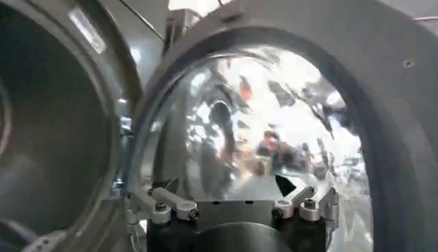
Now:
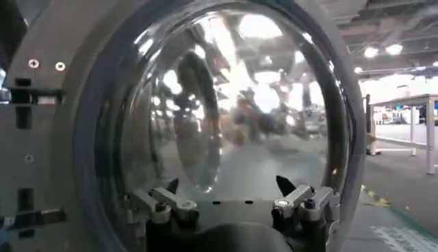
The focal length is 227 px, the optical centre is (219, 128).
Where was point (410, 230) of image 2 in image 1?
out of view
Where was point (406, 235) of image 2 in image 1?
out of view
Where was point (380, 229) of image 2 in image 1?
out of view
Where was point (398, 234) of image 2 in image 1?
out of view
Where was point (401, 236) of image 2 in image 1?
out of view
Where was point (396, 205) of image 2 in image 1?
out of view
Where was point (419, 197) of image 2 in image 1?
out of view
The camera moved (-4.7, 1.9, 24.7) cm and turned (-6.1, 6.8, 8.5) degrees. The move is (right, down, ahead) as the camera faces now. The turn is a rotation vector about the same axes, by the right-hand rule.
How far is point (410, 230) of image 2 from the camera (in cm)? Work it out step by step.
Match in image 1: out of view, so can't triangulate
Estimated depth ≈ 114.9 cm
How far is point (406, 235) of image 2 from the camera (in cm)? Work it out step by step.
Match in image 1: out of view, so can't triangulate
Estimated depth ≈ 110.3 cm
